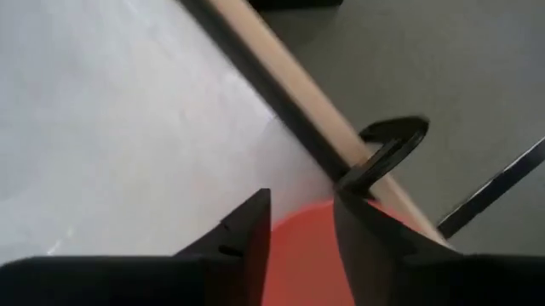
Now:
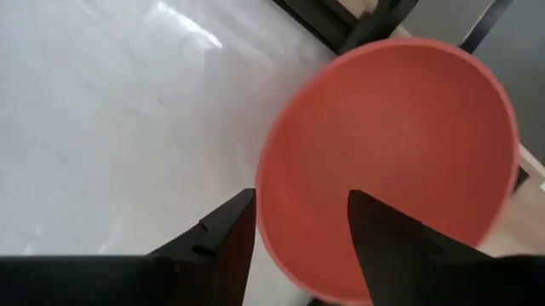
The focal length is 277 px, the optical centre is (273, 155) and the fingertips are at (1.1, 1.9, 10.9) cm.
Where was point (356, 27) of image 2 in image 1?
[348, 173]
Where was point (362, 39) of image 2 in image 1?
[348, 185]
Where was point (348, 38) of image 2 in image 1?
[341, 178]
